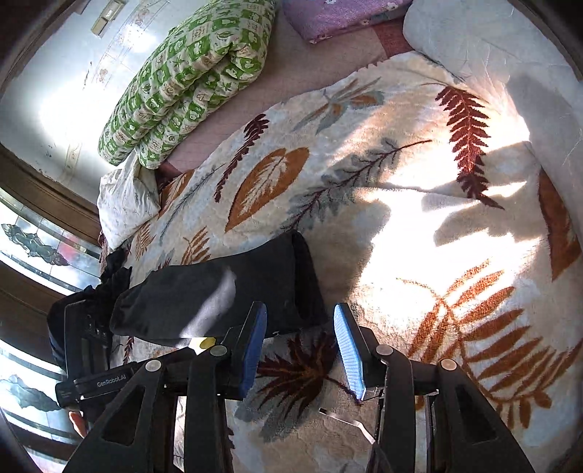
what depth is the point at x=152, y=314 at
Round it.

14 in

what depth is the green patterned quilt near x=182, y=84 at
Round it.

11 in

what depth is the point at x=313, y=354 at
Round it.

7 in

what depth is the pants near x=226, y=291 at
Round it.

11 in

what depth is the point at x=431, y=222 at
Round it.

7 in

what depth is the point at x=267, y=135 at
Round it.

16 in

